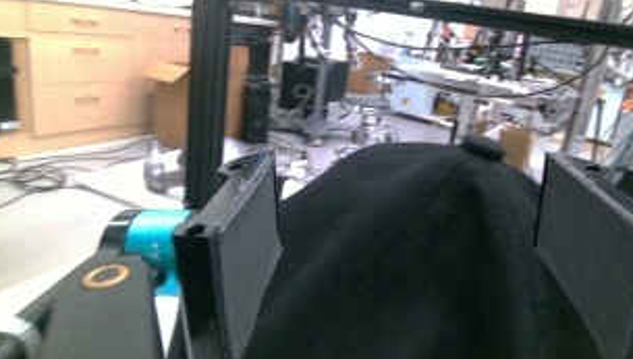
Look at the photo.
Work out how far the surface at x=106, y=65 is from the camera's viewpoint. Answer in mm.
2852 mm

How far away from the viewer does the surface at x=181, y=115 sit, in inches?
113.8 in

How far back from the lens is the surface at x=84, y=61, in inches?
107.5 in

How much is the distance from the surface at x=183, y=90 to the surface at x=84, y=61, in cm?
55.8 cm

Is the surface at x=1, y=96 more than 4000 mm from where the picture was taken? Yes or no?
No

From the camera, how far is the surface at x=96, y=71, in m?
2.807 m

